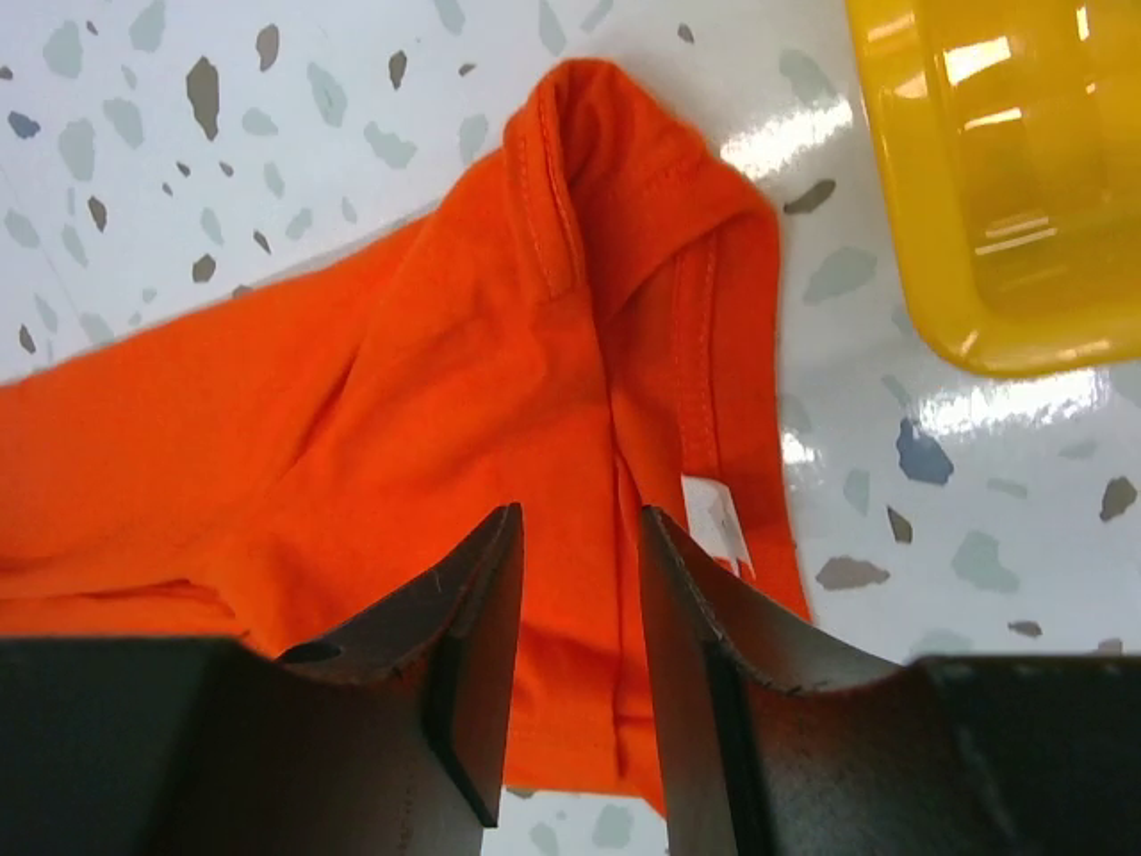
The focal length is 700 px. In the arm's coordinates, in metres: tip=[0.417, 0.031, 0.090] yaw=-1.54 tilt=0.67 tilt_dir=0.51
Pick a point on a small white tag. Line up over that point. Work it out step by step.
Small white tag: pixel (715, 526)
Spot straight below the gripper: (663, 432)
Offset right in the image ≈ 0.018 m
Offset up in the image ≈ -0.029 m
Image right, in the arm's axes = (cos(yaw), sin(yaw)) = (cos(-1.54), sin(-1.54)) = (0.031, -1.000)
Image up, in the arm's axes = (-sin(yaw), cos(yaw)) = (1.000, 0.031)
Move = offset right × image right + offset up × image up = 0.018 × (0.031, -1.000) + (-0.029) × (1.000, 0.031) = (-0.028, -0.019) m
Target = tip + move = (0.417, 0.031) + (-0.028, -0.019) = (0.389, 0.012) m
Length of the move = √((-0.028)² + (-0.019)²) = 0.034 m
Lined up already (within 0.02 m)? 0.034 ≥ 0.02, so no
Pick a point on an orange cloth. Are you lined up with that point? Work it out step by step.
Orange cloth: pixel (243, 471)
Spot straight below the gripper: (663, 432)
Offset right in the image ≈ -0.168 m
Offset up in the image ≈ -0.033 m
Image right, in the arm's axes = (cos(yaw), sin(yaw)) = (cos(-1.54), sin(-1.54)) = (0.031, -1.000)
Image up, in the arm's axes = (-sin(yaw), cos(yaw)) = (1.000, 0.031)
Move = offset right × image right + offset up × image up = -0.168 × (0.031, -1.000) + (-0.033) × (1.000, 0.031) = (-0.038, 0.167) m
Target = tip + move = (0.417, 0.031) + (-0.038, 0.167) = (0.379, 0.198) m
Length of the move = √((-0.038)² + 0.167²) = 0.171 m
Lined up (within 0.02 m)? 0.171 ≥ 0.02, so no
